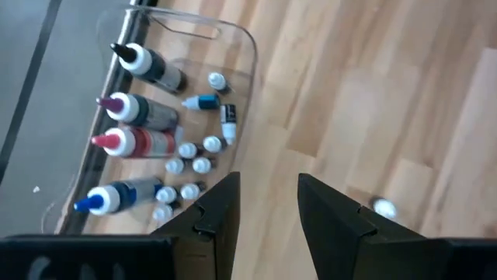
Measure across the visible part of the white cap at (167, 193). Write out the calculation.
Physical span ~ 2.1 cm
Edge pixels: (160, 201), (173, 188)
Apparent span = sqrt((173 - 160)**2 + (201 - 188)**2) = 18 px
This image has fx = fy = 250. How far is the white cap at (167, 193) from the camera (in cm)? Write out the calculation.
Distance = focal length * physical span / apparent span = 250 * 2.1 / 18 = 29.2 cm
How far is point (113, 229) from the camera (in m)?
0.351
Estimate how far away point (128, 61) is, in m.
0.242
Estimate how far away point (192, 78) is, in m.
0.339
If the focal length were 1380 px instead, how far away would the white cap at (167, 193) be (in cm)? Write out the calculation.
Distance = focal length * physical span / apparent span = 1380 * 2.1 / 18 = 161.0 cm
